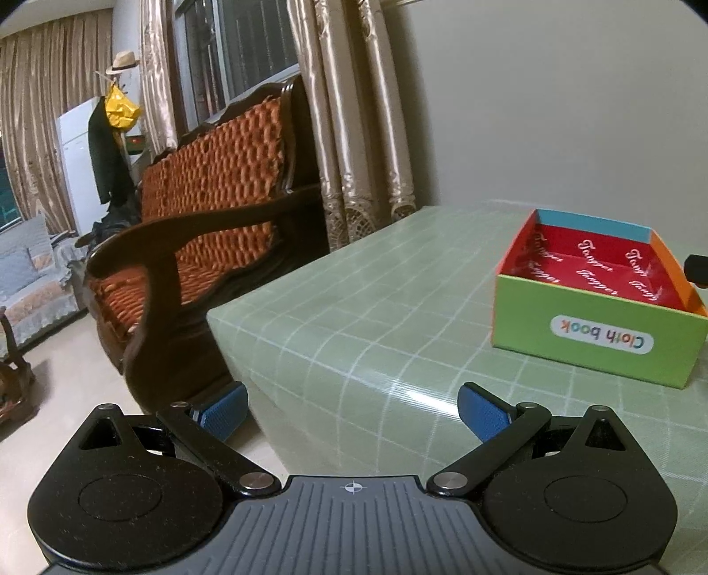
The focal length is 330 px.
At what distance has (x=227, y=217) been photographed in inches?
24.89

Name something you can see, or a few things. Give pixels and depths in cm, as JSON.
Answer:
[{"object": "green checked table", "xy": [376, 309], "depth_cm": 31.4}, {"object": "wooden sofa", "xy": [213, 212], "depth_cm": 60.2}]

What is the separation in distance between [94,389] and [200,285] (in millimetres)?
856

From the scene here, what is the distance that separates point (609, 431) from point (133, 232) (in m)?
0.643

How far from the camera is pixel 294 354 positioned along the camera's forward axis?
10.92 inches

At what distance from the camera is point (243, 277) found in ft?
2.530

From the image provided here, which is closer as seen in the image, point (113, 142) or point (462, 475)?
point (462, 475)

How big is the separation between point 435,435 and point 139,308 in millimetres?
762

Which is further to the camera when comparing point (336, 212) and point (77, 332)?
point (77, 332)

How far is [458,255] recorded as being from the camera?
415 millimetres

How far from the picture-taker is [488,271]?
1.180 ft

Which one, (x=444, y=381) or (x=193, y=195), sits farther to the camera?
(x=193, y=195)

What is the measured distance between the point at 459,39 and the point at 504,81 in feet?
0.474

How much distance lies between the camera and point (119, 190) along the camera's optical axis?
1687mm

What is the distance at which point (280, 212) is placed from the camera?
29.18 inches

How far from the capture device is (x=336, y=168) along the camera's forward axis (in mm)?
707

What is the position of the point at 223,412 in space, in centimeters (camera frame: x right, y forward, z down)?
(-4.5, 10.4, 3.8)

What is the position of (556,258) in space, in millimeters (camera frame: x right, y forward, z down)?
(260, 367, -60)
